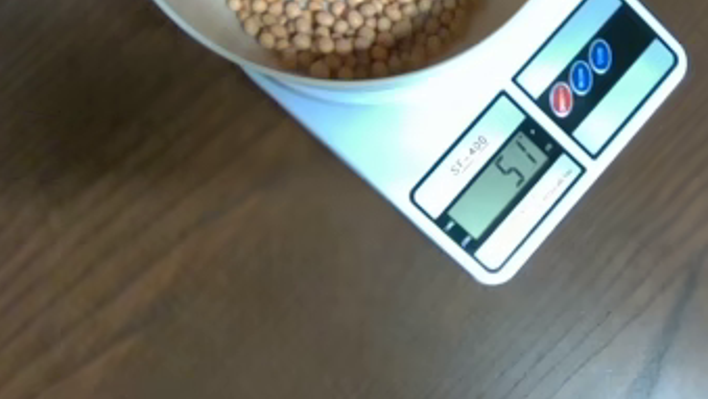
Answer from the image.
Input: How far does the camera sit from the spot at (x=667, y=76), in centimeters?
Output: Close to 31.1 cm.
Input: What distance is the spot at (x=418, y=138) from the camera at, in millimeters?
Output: Looks like 310 mm.
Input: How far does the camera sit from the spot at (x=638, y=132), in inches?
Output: That's 12.8 in.
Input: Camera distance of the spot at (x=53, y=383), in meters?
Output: 0.333 m.
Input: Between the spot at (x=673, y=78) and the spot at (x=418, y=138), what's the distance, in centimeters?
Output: I get 12.9 cm.
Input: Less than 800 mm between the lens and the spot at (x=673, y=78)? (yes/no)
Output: Yes
